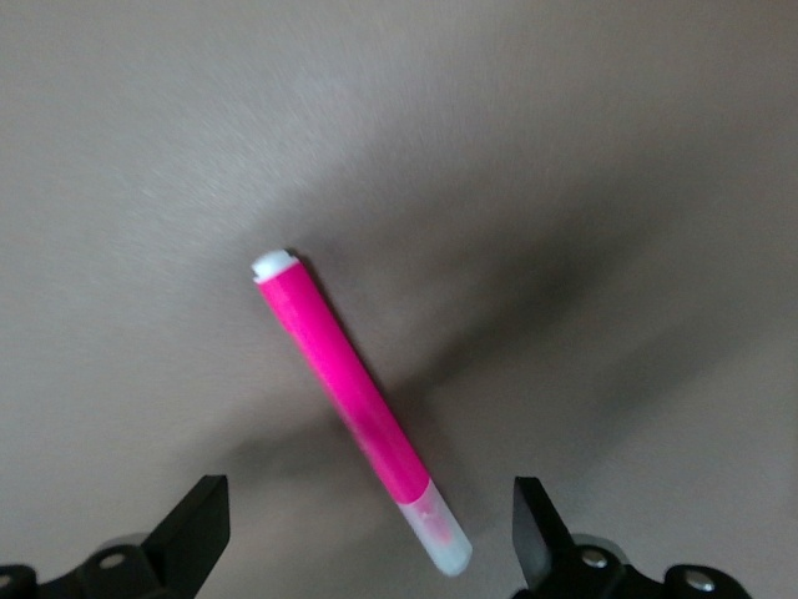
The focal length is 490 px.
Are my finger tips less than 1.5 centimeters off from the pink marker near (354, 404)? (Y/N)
N.
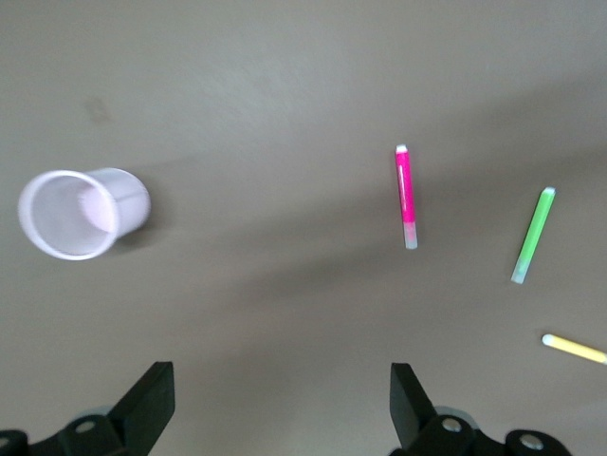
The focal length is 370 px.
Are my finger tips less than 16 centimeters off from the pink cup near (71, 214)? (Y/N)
N.
